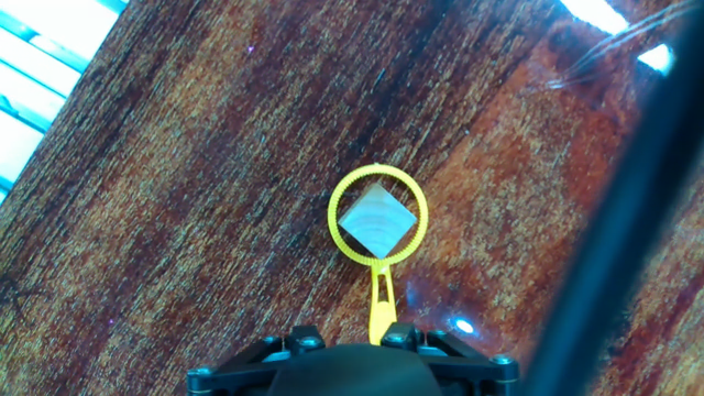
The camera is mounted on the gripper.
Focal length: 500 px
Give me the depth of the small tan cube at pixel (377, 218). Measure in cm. Its depth is about 26.7 centimetres.
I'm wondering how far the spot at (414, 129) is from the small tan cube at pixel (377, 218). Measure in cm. approx 6.7 centimetres
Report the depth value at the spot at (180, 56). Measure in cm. Approximately 28.8 centimetres.
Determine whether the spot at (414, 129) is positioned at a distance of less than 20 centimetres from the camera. No
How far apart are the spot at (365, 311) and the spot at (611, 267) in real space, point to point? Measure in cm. About 15.7 centimetres.
